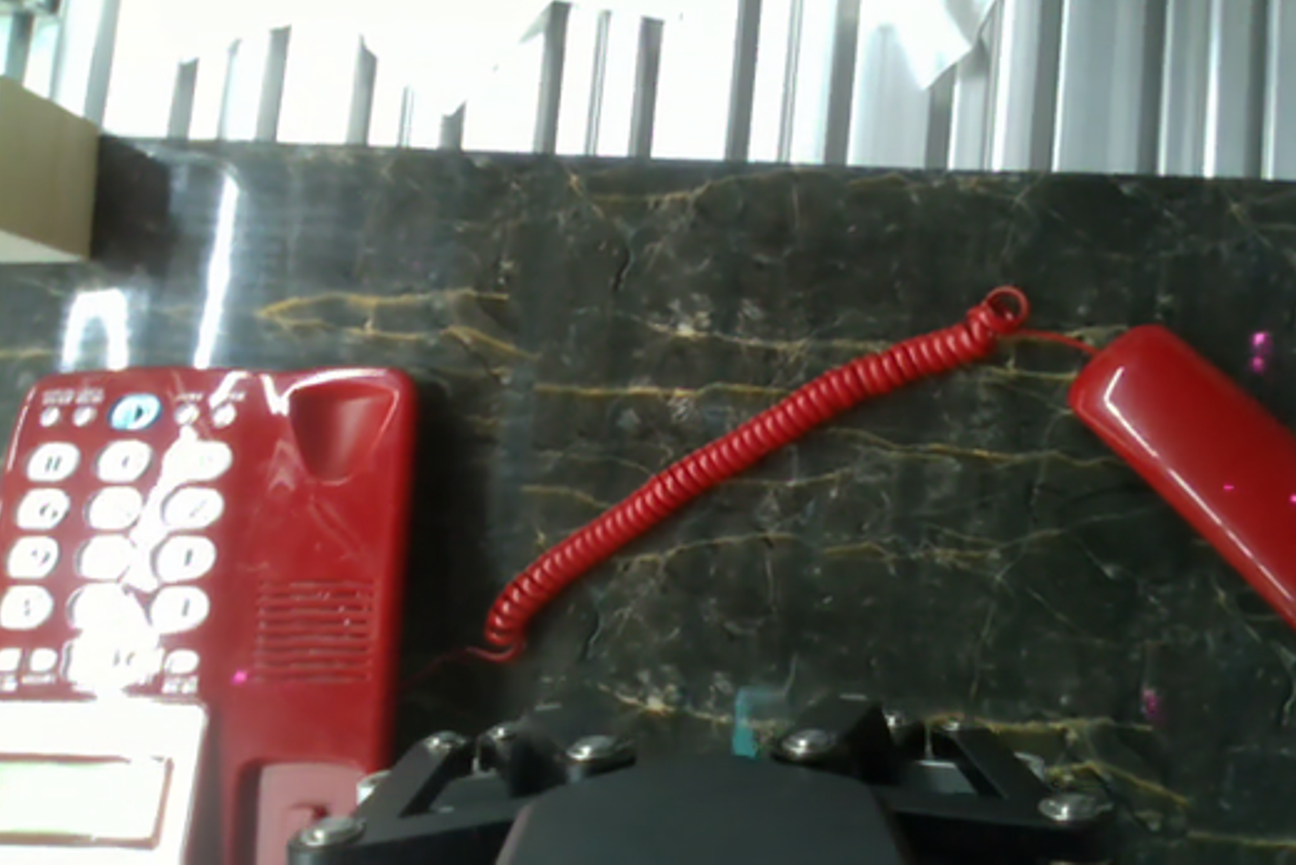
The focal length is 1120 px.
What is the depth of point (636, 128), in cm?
46.4
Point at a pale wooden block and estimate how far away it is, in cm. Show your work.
Location: (8, 215)
Edges: (8, 81), (8, 260)
Apparent span = 260 - 81 = 179 px
Physical span ≈ 7.3 cm
Depth = focal length * physical span / apparent span = 1120 * 7.3 / 179 = 45.7 cm
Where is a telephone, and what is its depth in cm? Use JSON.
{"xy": [175, 699], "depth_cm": 40.6}
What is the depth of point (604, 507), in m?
0.447
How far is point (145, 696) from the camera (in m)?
0.406
